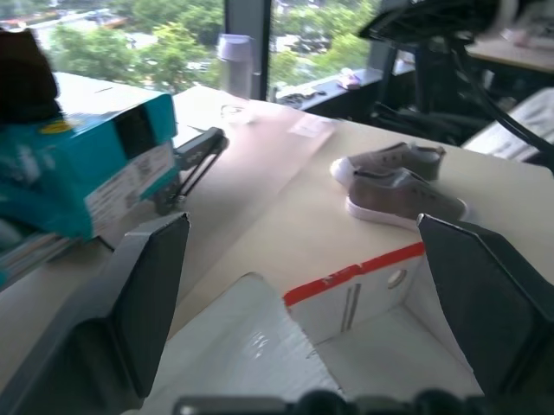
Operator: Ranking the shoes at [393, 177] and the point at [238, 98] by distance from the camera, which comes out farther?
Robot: the point at [238, 98]
